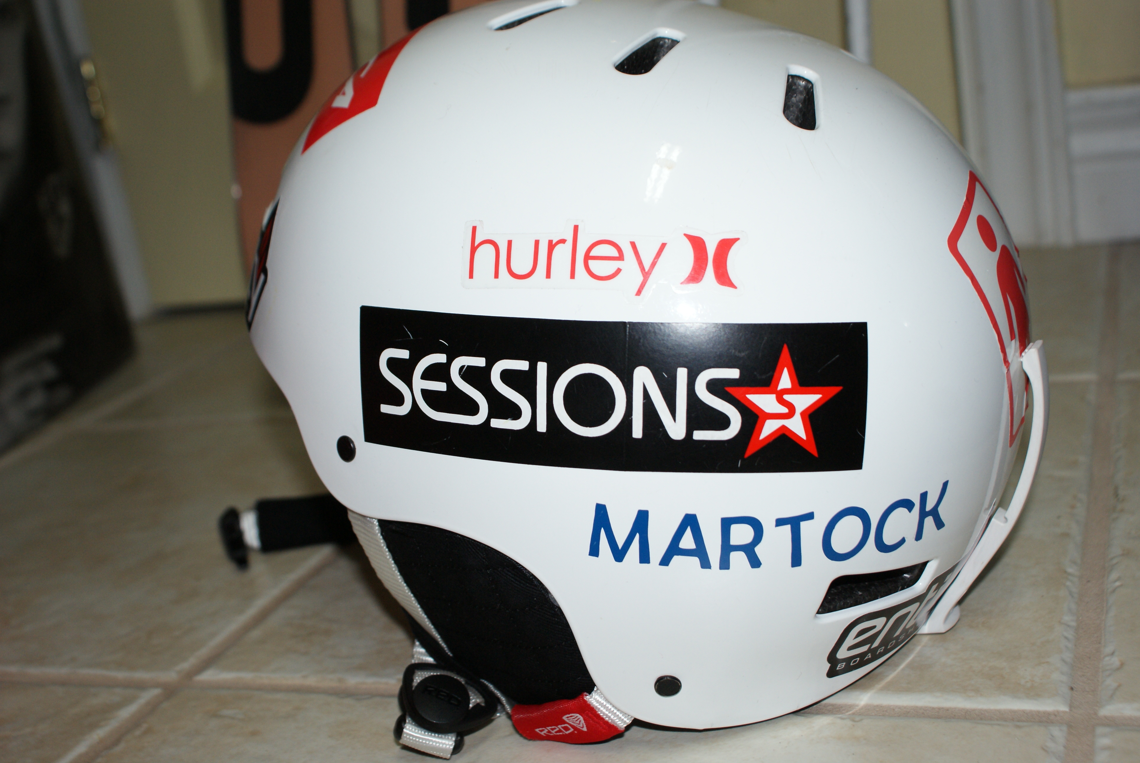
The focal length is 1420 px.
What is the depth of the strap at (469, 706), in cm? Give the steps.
Edges: (405, 673), (622, 731)
Real size ~ 7.1 cm
Size in pixels = sqrt((622 - 405)**2 + (731 - 673)**2) = 225 px
Distance from the camera = focal length * real size / size in pixels = 1420 * 7.1 / 225 = 44.8 cm
